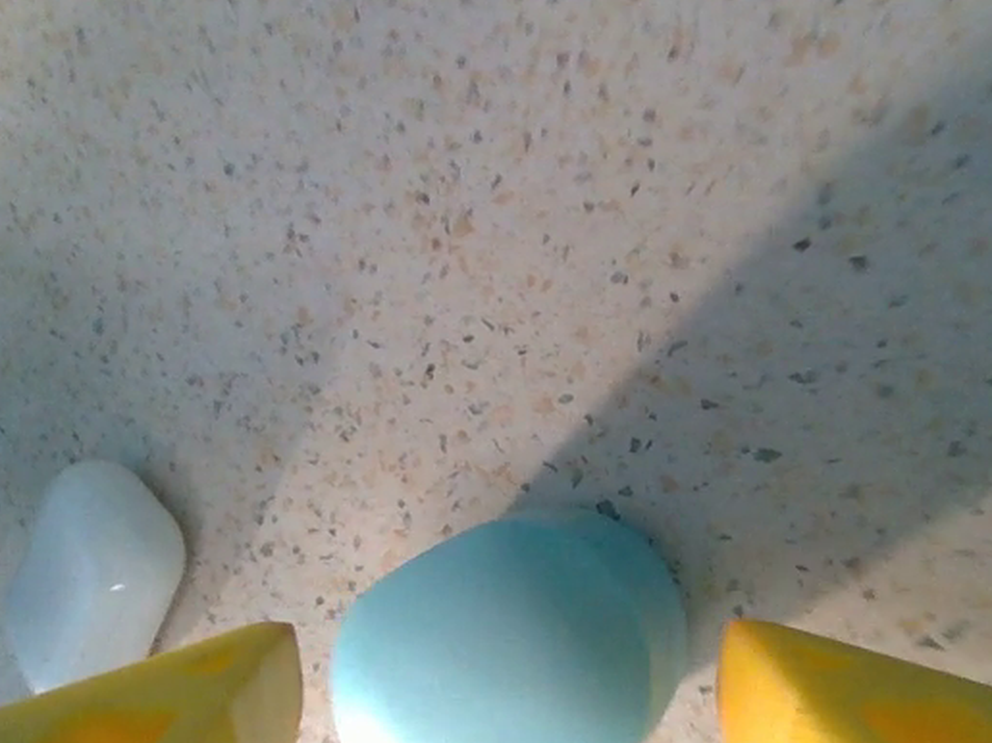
[request] how much to move the arm left or right and up or down so it lines up with the closed teal charging case at pixel [505, 674]
Reply in plain English.
[reply] Adjust 0.000 m left and 0.013 m down.
[request] What is the remaining forward travel for the fingers to reach the closed teal charging case at pixel [505, 674]? Reply in plain English.
[reply] 0.010 m more.
